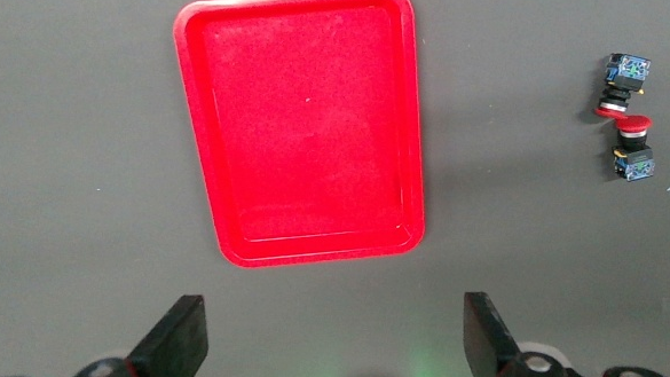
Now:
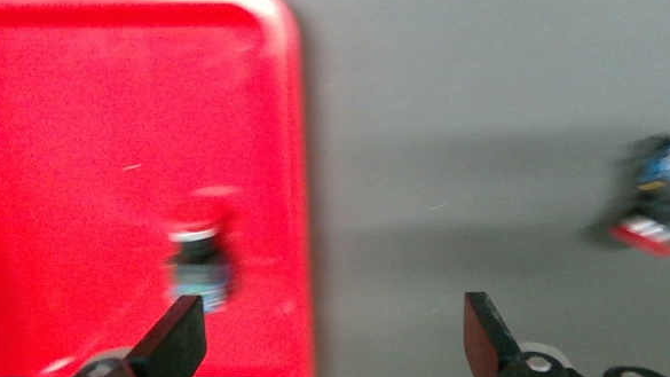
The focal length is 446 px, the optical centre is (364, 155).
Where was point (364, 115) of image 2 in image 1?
[449, 55]
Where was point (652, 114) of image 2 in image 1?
[611, 41]
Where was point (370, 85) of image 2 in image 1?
[452, 37]
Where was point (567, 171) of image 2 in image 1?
[565, 79]
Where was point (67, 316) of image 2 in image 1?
[264, 198]
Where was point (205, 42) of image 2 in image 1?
[356, 18]
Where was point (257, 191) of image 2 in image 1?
[386, 106]
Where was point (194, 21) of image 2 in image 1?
[350, 6]
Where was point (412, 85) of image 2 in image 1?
[476, 35]
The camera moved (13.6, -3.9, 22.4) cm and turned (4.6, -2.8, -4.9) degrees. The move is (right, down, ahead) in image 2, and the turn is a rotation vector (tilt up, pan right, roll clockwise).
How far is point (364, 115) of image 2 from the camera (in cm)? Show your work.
Match in image 1: (449, 55)
Lens distortion: small
Without the rotation = (449, 55) rotated by (-4.6, 2.8, 4.9) degrees = (477, 100)
Parallax in x = 477 - 364 = 113 px
Pixels from centre = 477 - 364 = 113 px
Depth = (focal length * move right - pixels from centre * move ahead) / parallax = (446 * 13.6 - 113 * 22.4) / 113 = (6065.6 - 2531.2) / 113 = 3534.4 / 113 = 31.3 cm
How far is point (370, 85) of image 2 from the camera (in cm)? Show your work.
Match in image 1: (452, 37)
Lens distortion: small
Without the rotation = (452, 37) rotated by (-4.6, 2.8, 4.9) degrees = (481, 82)
Parallax in x = 481 - 370 = 111 px
Pixels from centre = 481 - 364 = 117 px
Depth = (focal length * move right - pixels from centre * move ahead) / parallax = (446 * 13.6 - 117 * 22.4) / 111 = (6065.6 - 2620.8) / 111 = 3444.8 / 111 = 31.0 cm
